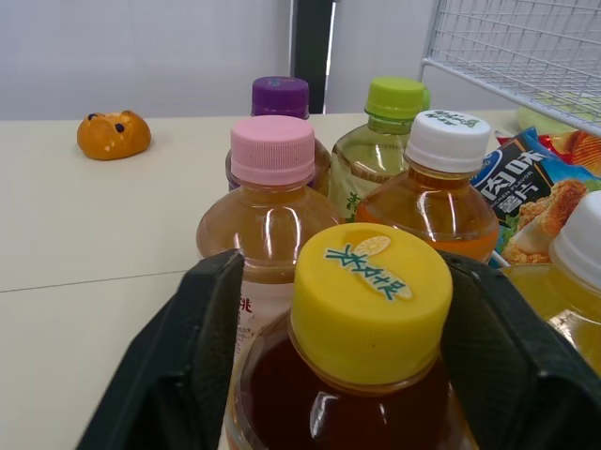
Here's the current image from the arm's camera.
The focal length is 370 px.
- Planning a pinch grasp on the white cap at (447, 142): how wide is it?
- about 2.8 centimetres
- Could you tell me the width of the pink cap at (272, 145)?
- about 2.9 centimetres
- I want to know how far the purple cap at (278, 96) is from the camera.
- about 18.0 centimetres
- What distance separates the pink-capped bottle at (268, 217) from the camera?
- about 13.6 centimetres
